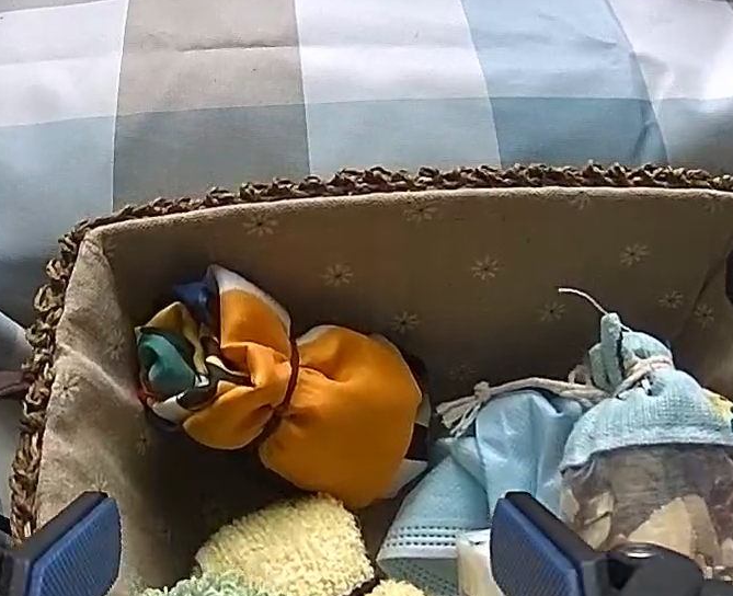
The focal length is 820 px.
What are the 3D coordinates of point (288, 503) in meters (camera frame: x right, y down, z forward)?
(-0.023, 0.062, 0.242)

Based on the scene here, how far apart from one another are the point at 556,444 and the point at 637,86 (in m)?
0.138

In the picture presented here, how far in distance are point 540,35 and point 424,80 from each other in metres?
0.055

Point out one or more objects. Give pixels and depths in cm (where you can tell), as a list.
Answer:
- white tube [484, 589]
- orange pouch [304, 409]: 23.3 cm
- basket [413, 239]: 24.6 cm

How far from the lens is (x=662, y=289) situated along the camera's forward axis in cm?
27.1

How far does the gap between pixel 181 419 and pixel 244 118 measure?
103mm

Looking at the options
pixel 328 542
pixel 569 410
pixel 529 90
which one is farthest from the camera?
pixel 529 90

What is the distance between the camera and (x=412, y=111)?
271mm

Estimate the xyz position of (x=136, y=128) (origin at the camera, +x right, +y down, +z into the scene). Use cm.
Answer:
(-7.6, -5.7, 26.0)

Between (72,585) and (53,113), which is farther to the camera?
(53,113)

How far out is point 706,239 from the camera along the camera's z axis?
257 millimetres

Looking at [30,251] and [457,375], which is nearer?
[30,251]

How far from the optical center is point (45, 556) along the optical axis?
4.06 inches

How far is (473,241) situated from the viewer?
249mm

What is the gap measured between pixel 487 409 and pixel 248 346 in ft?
0.277

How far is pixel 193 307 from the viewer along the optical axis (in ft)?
0.745

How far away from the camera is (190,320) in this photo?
232 mm

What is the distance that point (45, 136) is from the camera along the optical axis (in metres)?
0.256
